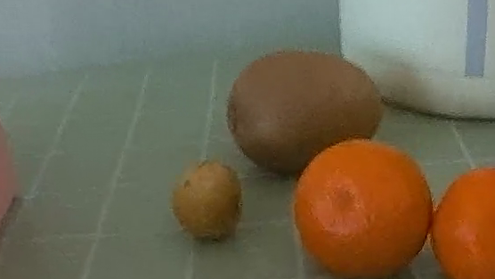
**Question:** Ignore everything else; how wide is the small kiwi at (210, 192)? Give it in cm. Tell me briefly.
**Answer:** Close to 2.3 centimetres.

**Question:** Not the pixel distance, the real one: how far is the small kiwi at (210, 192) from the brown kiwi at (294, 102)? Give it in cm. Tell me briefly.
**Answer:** Around 5.0 centimetres, point to point.

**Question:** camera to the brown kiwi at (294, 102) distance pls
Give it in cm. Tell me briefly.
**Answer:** 24.0 centimetres, roughly.

